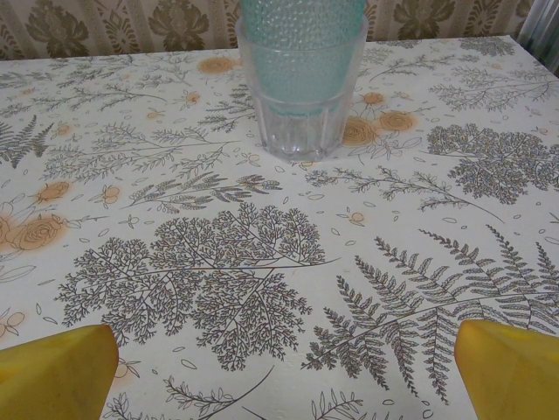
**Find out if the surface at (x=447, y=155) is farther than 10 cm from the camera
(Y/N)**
Y.

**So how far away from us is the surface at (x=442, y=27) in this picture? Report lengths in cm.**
Roughly 40.2 cm.

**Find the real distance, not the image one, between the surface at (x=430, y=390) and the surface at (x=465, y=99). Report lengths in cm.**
Roughly 26.2 cm.

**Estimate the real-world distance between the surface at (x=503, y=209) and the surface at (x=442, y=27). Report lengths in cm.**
Roughly 28.4 cm.

